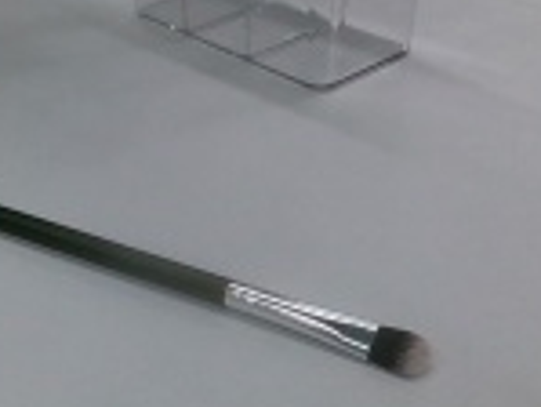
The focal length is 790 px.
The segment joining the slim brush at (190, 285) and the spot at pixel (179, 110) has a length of 11.1 cm.
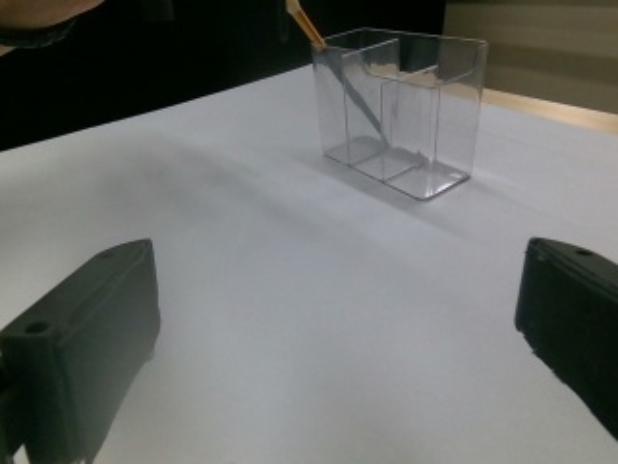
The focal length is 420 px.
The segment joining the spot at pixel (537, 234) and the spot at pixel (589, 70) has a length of 129.0 cm.
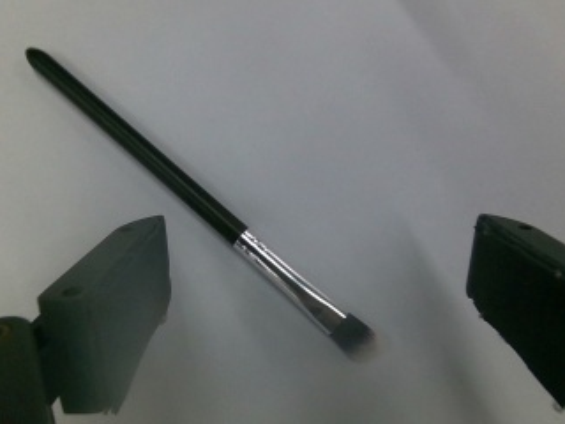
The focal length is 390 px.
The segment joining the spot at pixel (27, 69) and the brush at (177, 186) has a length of 7.4 cm.
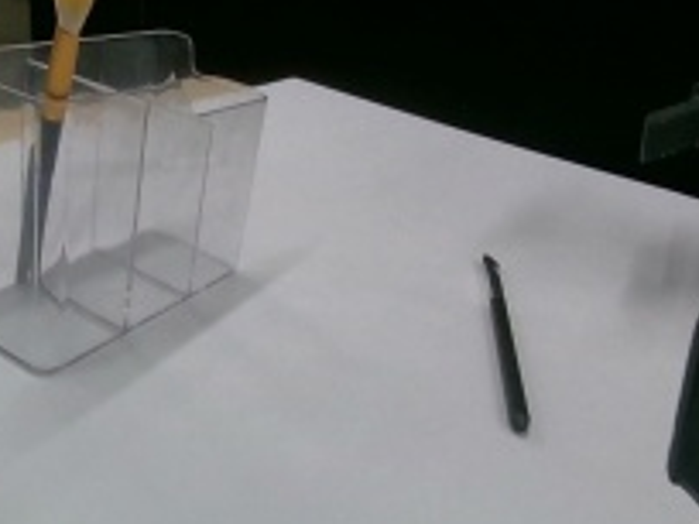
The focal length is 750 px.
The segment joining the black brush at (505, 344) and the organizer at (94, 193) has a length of 19.2 cm.
